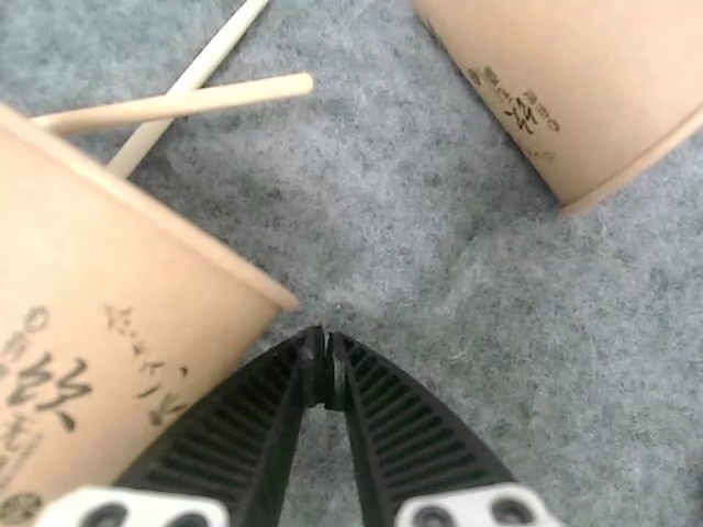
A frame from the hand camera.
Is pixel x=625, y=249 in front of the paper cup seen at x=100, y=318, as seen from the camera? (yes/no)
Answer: No
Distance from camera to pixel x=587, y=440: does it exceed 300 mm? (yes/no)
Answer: No
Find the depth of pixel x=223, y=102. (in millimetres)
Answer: 122 mm
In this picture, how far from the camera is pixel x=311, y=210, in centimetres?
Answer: 14.9 cm
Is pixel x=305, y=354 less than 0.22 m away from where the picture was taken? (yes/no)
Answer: Yes
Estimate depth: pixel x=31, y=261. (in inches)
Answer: 2.8 in
